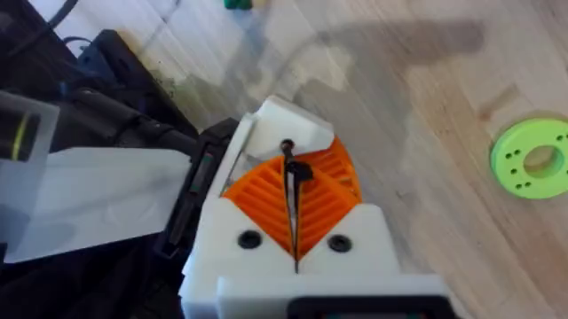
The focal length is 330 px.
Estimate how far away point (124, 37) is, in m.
0.40
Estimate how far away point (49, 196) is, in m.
0.15
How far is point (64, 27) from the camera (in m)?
0.41
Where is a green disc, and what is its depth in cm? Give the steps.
Pixel: (541, 182)
Edges: (529, 120), (529, 198)
Apparent span = 198 - 120 = 78 px
Actual span ~ 8.7 cm
Distance from the camera = focal length * actual span / apparent span = 330 * 8.7 / 78 = 36.8 cm
